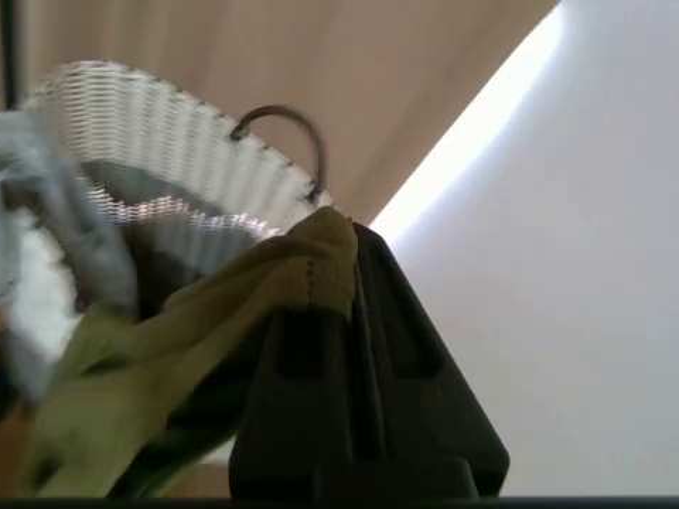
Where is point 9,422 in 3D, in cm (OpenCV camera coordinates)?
(-45.5, 23.2, 59.0)

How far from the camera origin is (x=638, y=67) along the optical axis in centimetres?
61.7

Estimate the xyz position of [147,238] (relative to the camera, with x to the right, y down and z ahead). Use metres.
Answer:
(-0.320, -0.027, 0.741)

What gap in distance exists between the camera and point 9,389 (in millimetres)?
606

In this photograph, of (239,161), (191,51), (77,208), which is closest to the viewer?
(77,208)

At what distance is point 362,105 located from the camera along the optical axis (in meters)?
0.95

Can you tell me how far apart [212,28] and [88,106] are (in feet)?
0.91

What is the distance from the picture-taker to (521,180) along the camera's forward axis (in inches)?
29.50

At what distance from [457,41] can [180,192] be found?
1.832 ft

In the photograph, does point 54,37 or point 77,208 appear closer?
point 77,208

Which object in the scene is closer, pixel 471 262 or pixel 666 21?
pixel 666 21

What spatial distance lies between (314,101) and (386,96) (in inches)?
5.73

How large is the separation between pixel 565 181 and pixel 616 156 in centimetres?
7.2

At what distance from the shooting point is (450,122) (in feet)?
2.94

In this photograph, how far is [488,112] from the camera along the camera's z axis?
2.638 ft

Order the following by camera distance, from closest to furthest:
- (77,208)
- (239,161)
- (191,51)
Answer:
1. (77,208)
2. (239,161)
3. (191,51)

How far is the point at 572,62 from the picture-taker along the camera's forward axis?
683 mm

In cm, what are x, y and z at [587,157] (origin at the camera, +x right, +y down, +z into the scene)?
(35.0, -13.7, 66.9)

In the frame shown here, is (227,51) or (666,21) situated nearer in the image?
(666,21)

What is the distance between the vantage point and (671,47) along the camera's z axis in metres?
0.59

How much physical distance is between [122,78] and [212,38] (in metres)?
0.26

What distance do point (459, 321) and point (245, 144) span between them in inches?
19.78

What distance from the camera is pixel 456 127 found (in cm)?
86.3
